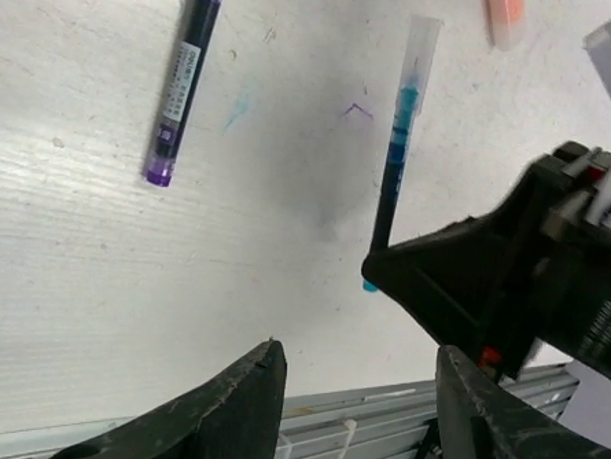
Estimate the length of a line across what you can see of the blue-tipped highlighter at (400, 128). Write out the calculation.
True size ~ 13.3 cm
Edge pixels: (370, 252), (427, 18)
Apparent size = sqrt((427 - 370)**2 + (252 - 18)**2) = 241 px
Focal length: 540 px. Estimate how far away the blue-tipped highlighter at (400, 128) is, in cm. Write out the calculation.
Distance = focal length * true size / apparent size = 540 * 13.3 / 241 = 29.8 cm
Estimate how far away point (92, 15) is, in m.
0.19
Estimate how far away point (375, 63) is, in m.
0.29
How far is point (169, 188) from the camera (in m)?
0.24
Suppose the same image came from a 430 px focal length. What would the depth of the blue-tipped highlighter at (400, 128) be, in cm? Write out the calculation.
Distance = focal length * true size / apparent size = 430 * 13.3 / 241 = 23.7 cm
